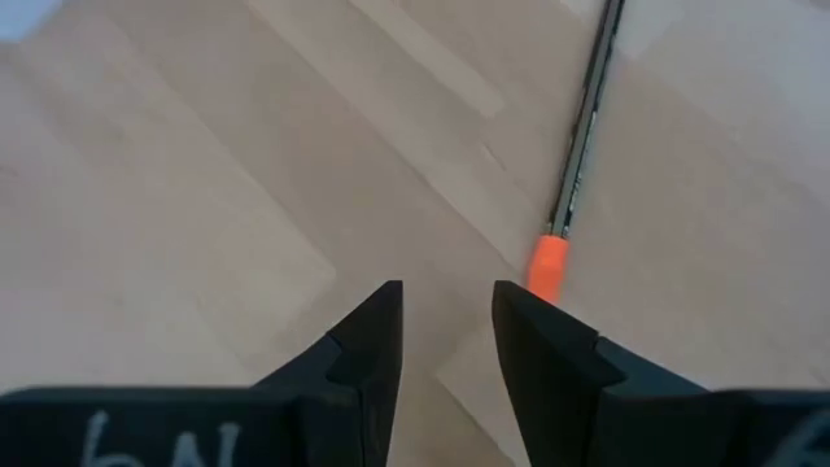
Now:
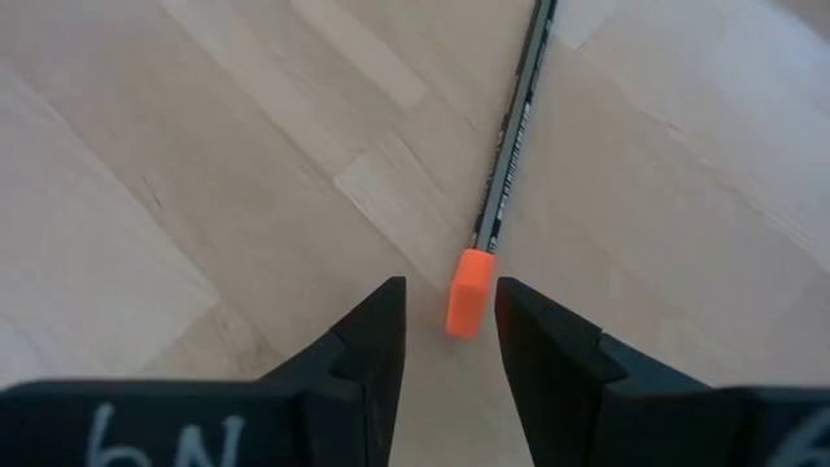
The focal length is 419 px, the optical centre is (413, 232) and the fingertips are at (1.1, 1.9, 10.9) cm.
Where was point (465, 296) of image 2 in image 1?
[543, 277]
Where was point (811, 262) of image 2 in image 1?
out of view
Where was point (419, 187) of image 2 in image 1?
[500, 185]
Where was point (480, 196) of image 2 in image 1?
[554, 192]
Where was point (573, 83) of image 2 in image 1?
[636, 92]
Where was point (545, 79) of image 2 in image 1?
[610, 88]
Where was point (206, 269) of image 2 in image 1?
[325, 251]
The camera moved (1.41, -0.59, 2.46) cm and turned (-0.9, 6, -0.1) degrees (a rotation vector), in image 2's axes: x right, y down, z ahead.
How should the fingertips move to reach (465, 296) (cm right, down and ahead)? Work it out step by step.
Same point in image 1: (543, 277)
Lens distortion: small
Without the rotation = (543, 277) rotated by (0.9, -6, 0.1) degrees = (496, 269)
Shift in x = 496 - 465 = 31 px
Pixels from centre = 496 - 413 = 83 px
Depth = (focal length · move right - pixels from centre · move ahead) / shift = (419 · 1.41 - 83 · 2.46) / 31 = (590.79 - 204.18) / 31 = 386.61 / 31 = 12.5 cm
Right of the camera = (x - centre x) · depth / focal length = (465 - 413) · 12.5 / 419 = 1.6 cm
Down from the camera = (y - centre y) · depth / focal length = (296 - 232) · 12.5 / 419 = 1.9 cm
From the fingertips = (right, down, depth) - fingertips = (1.6, 1.9, 12.5) - (1.1, 1.9, 10.9) = (0.5, 0.0, 1.6) cm
Between the fingers? maybe
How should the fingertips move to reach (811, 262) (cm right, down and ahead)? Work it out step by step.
Same point in image 1: out of view, so can't triangulate
Depth ≈ 13.4 cm
Right of the camera ≈ 12.9 cm
Down from the camera ≈ 1.0 cm
From the fingertips = (right, down, depth) - fingertips = (12.9, 1.0, 13.4) - (1.1, 1.9, 10.9) = (11.8, -0.9, 2.5) cm
Between the fingers? no
